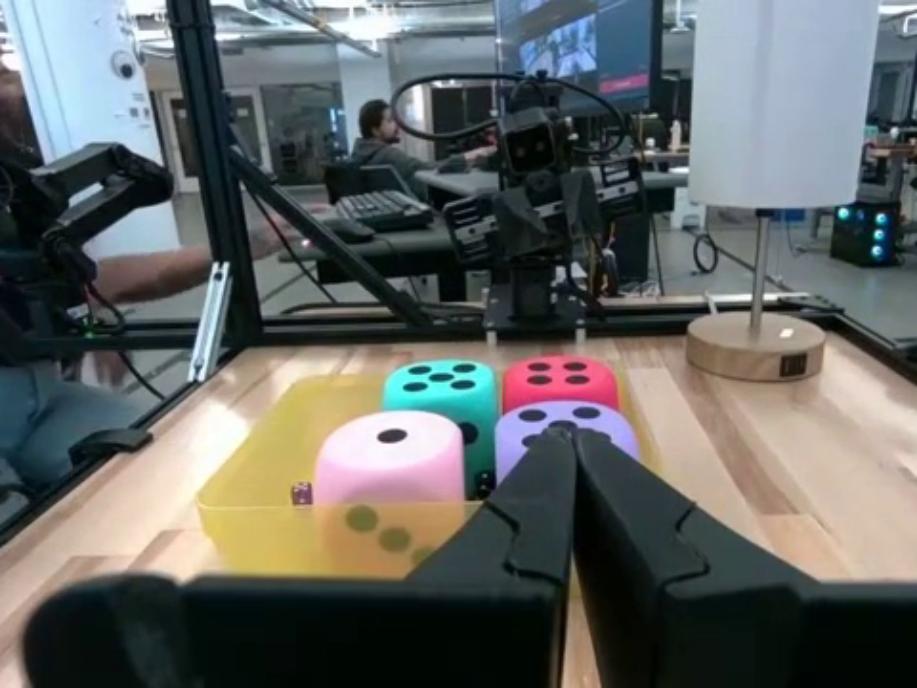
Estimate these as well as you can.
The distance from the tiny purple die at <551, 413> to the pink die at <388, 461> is 0.10 m.
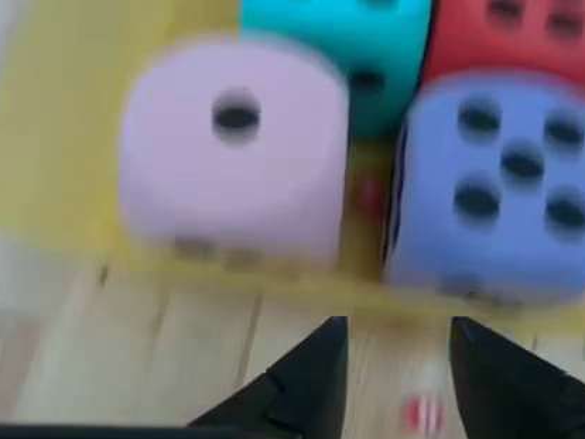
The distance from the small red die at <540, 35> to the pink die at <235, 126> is 0.13 m.
